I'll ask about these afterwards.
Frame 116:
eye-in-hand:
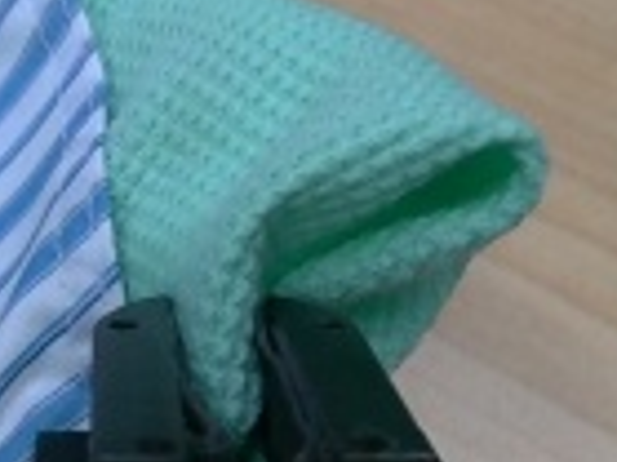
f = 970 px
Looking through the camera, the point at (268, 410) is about 8.9 cm away.
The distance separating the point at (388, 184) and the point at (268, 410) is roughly 2.6 cm.
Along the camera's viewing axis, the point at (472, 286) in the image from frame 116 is 17.4 cm out.
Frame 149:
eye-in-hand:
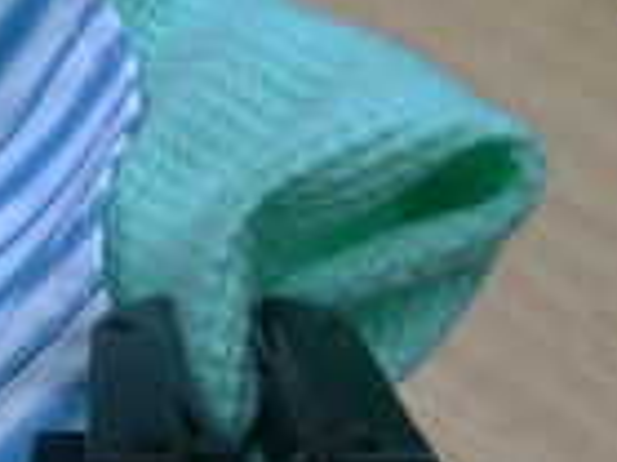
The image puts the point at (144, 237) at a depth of 10.8 cm.
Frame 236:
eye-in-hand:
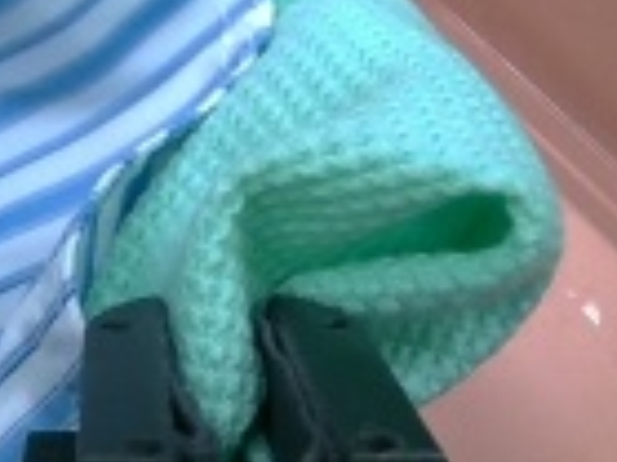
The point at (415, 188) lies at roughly 9.7 cm from the camera.
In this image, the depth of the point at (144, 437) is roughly 7.3 cm.
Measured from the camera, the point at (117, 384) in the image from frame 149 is 8.2 cm away.
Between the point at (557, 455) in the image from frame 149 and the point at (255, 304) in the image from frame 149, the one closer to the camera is the point at (255, 304) in the image from frame 149.
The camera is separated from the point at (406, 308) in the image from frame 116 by 12.2 cm.
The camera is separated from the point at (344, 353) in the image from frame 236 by 9.0 cm.
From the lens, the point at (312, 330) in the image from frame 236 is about 9.4 cm away.
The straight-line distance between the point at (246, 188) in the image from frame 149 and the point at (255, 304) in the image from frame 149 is 1.2 cm.
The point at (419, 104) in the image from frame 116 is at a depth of 9.9 cm.
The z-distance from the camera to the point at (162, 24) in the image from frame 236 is 10.7 cm.
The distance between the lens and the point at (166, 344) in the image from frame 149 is 9.0 cm.
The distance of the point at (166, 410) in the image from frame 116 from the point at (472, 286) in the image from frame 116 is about 10.3 cm.
